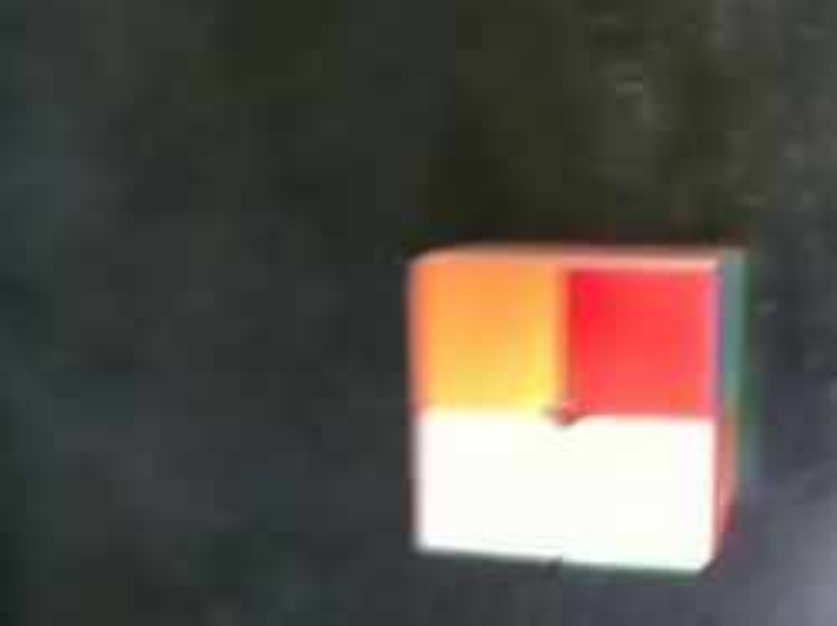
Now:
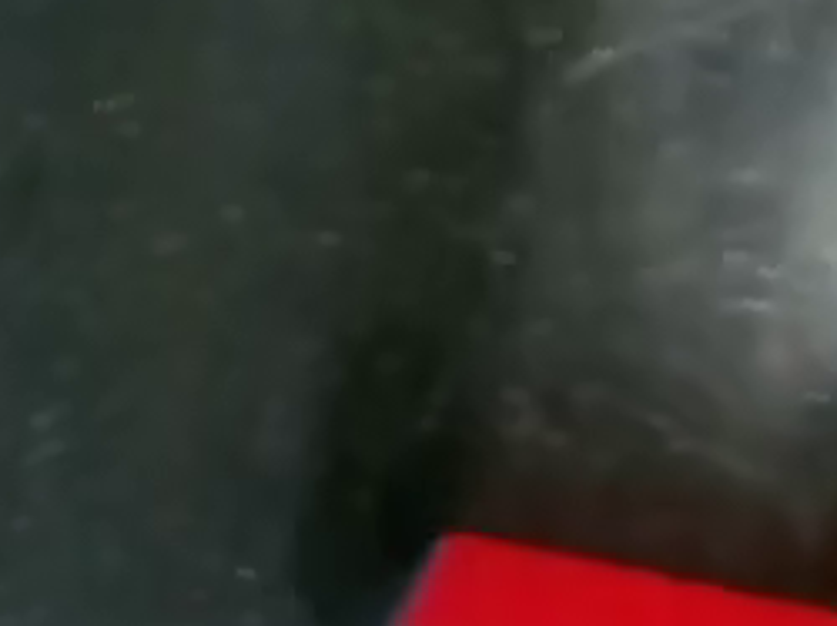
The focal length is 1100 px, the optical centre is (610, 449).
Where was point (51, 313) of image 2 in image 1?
[290, 177]
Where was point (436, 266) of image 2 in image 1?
[464, 112]
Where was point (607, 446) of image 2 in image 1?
[564, 187]
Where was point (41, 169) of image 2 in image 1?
[277, 106]
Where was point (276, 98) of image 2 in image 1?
[377, 47]
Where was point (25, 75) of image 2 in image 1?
[264, 63]
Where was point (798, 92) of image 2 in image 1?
out of view
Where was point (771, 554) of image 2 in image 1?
[658, 228]
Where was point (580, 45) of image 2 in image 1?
out of view
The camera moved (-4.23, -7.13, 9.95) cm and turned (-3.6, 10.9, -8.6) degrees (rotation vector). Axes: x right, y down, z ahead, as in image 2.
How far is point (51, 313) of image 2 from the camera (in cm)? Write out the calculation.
Match in image 1: (290, 177)
Lens distortion: small
With the camera's turn undone = (290, 177) rotated by (3.6, -10.9, 8.6) degrees = (94, 13)
Shift in y = 13 − 313 = -300 px
Pixels from centre = 13 − 449 = -436 px
Depth = (focal length × move down − pixels from centre × move ahead) / shift = (1100 × (-7.13) − (-436) × 9.95) / (-300) = (-7843 − (-4338.2)) / (-300) = -3504.8 / (-300) = 11.7 cm
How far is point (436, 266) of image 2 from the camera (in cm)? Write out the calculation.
Match in image 1: (464, 112)
Lens distortion: small
With the camera's turn undone = (464, 112) rotated by (3.6, -10.9, 8.6) degrees = (300, -16)
Shift in y = -16 − 266 = -282 px
Pixels from centre = -16 − 449 = -465 px
Depth = (focal length × move down − pixels from centre × move ahead) / shift = (1100 × (-7.13) − (-465) × 9.95) / (-282) = (-7843 − (-4626.75)) / (-282) = -3216.25 / (-282) = 11.4 cm
